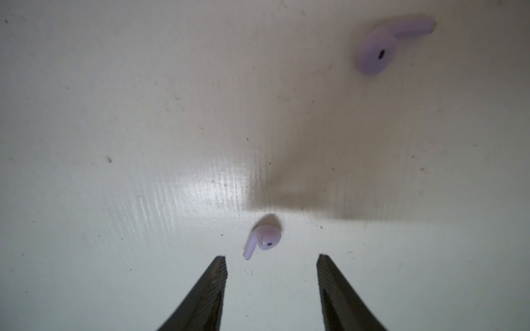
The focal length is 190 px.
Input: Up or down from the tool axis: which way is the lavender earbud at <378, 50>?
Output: The gripper should go up.
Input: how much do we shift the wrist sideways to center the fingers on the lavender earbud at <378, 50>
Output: Something like 4.9 centimetres right.
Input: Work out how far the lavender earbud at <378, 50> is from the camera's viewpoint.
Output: Estimated at 8.4 centimetres.
